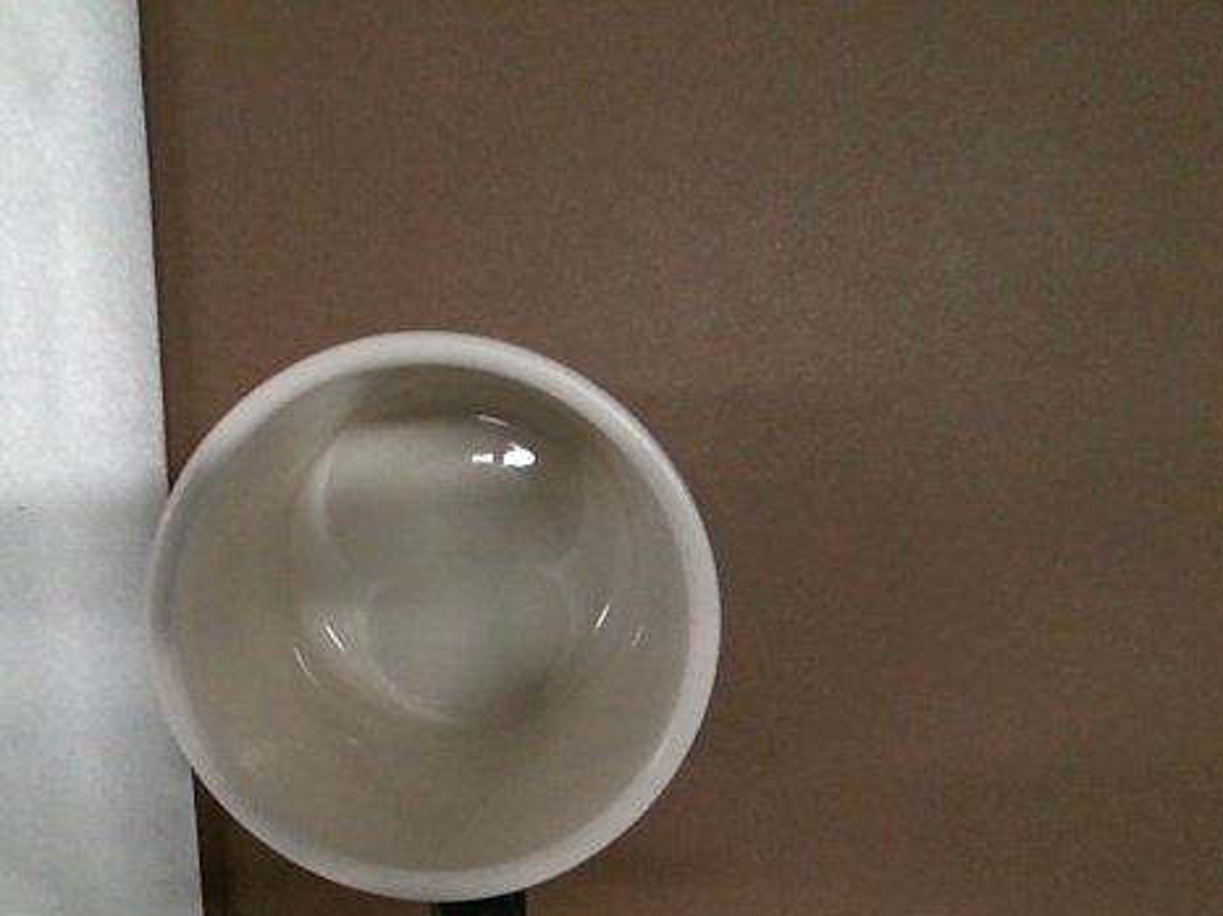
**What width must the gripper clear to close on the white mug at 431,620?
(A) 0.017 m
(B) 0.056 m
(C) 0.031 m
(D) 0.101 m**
(D)

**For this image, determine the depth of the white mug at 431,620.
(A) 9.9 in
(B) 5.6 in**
(A)

